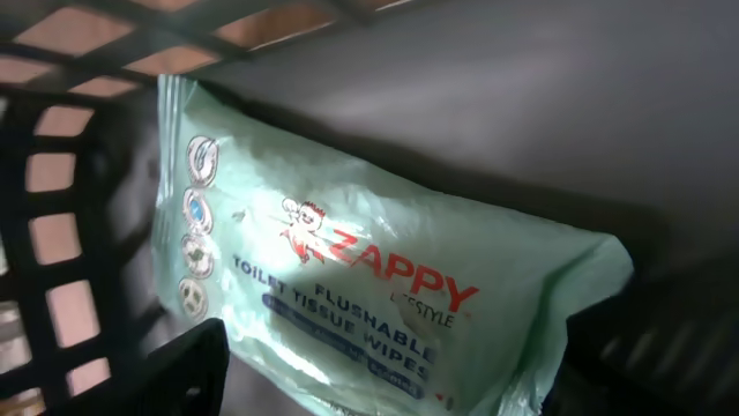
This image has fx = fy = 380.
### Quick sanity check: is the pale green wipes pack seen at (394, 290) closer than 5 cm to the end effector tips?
yes

